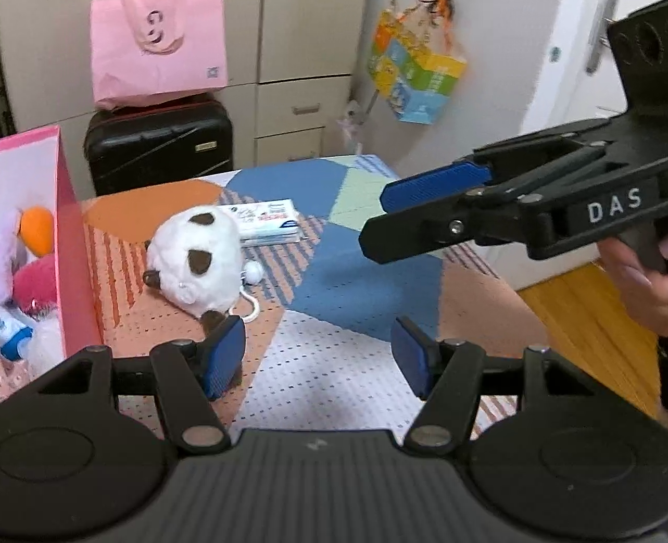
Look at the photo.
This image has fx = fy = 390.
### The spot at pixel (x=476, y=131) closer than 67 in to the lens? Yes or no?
Yes.

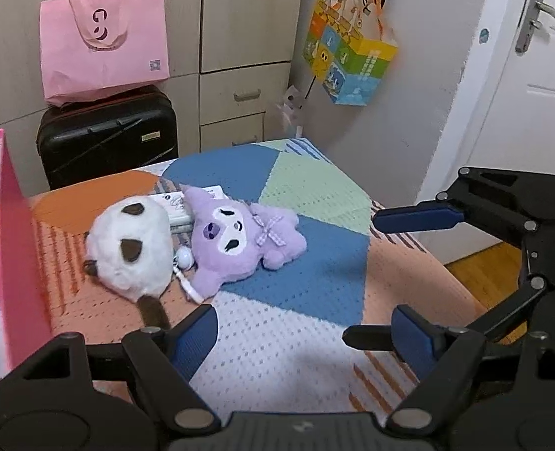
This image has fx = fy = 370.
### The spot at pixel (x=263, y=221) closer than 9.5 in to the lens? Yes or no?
No.

